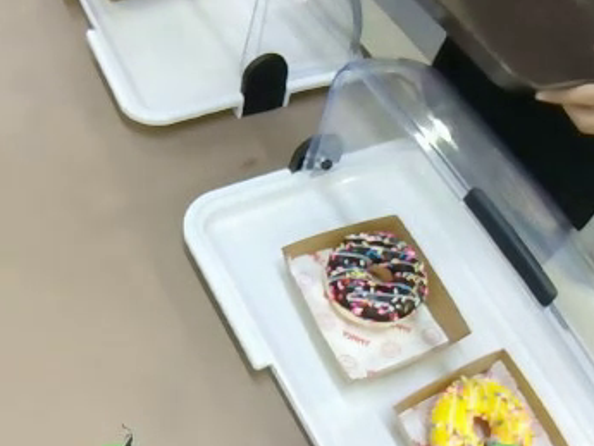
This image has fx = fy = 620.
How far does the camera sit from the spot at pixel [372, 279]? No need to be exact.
About 55 centimeters.
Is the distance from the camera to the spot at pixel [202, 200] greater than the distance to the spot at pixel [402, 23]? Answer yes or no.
No.
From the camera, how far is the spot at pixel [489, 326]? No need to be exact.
About 58 centimeters.
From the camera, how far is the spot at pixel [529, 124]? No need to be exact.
About 80 centimeters.
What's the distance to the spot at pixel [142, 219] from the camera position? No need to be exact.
About 59 centimeters.
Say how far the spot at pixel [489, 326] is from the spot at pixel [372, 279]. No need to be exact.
About 13 centimeters.
